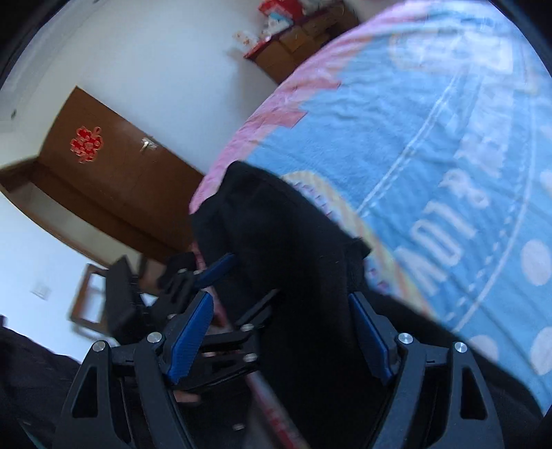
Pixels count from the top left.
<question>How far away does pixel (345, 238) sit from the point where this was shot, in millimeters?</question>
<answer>136mm</answer>
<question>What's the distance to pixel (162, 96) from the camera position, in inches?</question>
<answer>54.6in</answer>
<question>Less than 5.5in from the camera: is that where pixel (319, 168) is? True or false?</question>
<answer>false</answer>
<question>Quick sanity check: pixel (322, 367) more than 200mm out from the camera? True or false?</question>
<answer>false</answer>
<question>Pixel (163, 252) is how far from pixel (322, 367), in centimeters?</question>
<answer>219.6cm</answer>
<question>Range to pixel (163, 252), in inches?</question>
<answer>76.9in</answer>
